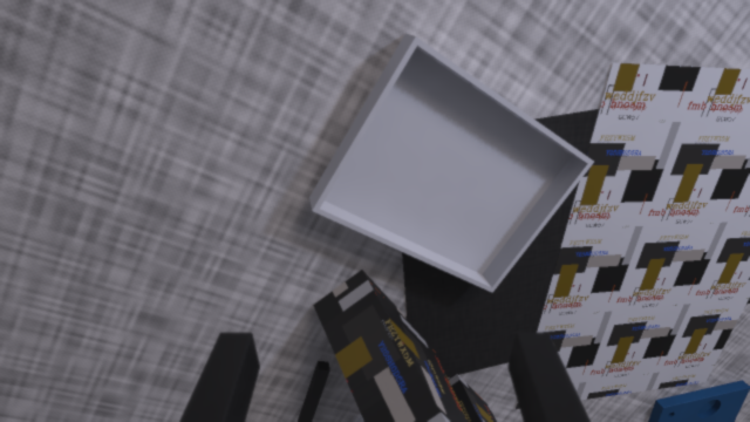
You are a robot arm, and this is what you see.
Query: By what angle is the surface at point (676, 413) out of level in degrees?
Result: Around 2°.
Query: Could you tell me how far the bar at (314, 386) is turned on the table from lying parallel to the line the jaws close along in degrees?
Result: Around 71°.
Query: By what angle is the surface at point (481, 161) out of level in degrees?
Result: Around 0°.
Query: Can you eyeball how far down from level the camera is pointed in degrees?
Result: Around 61°.
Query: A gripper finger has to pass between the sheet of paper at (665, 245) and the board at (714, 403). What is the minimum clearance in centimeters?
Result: Around 1.1 centimetres.
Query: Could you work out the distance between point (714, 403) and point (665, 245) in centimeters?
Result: Around 23.8 centimetres.
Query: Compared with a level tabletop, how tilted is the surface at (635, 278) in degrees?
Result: Around 0°.
